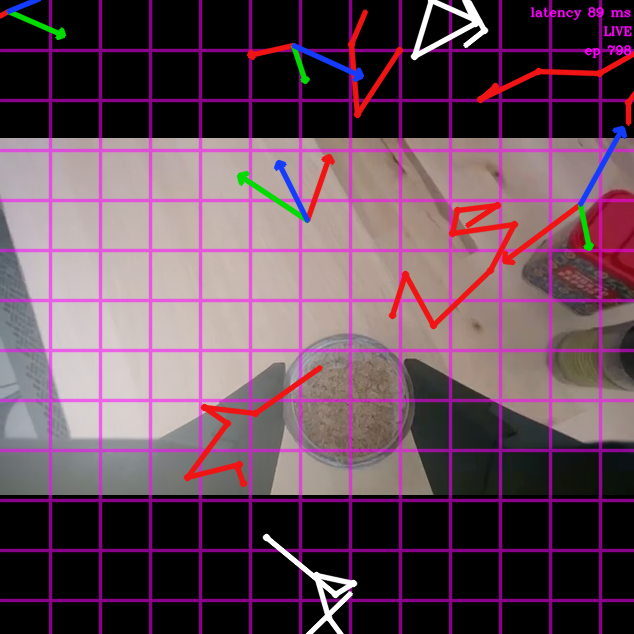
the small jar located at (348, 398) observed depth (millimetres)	83
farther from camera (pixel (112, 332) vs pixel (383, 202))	pixel (383, 202)
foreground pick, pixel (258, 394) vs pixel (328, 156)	pixel (258, 394)
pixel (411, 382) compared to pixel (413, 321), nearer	pixel (411, 382)
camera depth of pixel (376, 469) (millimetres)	142
